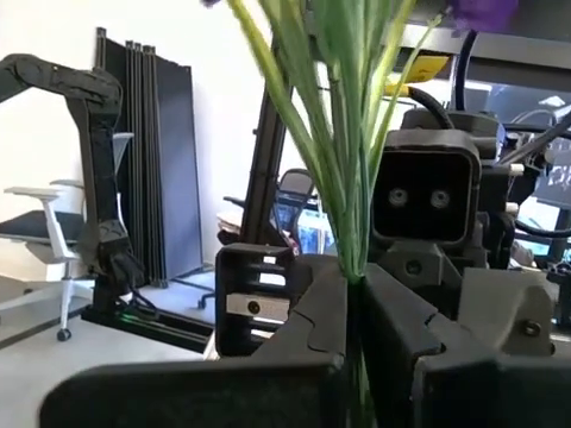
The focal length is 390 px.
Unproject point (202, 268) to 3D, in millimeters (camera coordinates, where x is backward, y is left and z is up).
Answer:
(-3514, 720, -480)

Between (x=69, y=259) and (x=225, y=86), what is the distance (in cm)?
178.8

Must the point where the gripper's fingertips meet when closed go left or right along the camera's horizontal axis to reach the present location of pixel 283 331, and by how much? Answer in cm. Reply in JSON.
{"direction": "left", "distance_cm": 2.2}

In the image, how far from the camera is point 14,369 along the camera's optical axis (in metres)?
1.875

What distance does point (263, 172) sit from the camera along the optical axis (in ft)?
1.912

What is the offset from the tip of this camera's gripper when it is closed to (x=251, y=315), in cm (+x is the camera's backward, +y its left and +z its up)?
(-6.0, 3.6, -2.5)

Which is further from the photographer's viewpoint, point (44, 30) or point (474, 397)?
point (44, 30)

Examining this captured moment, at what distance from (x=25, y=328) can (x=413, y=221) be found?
260.3 centimetres

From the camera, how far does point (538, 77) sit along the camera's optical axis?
2.853 metres

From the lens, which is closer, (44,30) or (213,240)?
(44,30)

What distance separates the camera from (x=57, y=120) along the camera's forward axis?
2.605 m

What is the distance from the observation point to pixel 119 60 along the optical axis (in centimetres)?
277.9

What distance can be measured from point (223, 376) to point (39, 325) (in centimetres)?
270.7

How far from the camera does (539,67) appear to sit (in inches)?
112.02

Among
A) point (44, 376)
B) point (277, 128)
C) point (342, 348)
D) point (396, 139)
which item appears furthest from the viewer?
point (44, 376)

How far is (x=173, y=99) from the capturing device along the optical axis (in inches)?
117.88

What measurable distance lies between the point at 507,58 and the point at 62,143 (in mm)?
3295

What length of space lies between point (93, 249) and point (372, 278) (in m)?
0.647

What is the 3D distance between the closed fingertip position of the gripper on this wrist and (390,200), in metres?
0.068

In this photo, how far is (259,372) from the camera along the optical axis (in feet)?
0.122

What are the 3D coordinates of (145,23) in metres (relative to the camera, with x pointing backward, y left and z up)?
(-2.902, 1.003, 1.383)

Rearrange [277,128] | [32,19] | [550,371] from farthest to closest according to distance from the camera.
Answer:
1. [32,19]
2. [277,128]
3. [550,371]

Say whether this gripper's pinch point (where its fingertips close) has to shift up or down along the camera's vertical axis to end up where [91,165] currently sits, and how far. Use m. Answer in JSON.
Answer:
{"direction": "up", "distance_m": 0.096}

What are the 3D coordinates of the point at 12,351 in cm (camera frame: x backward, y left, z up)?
(-200.8, 131.9, -66.9)

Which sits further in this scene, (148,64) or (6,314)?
(148,64)

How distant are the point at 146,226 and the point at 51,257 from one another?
857 mm

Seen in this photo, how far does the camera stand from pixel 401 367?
63 millimetres
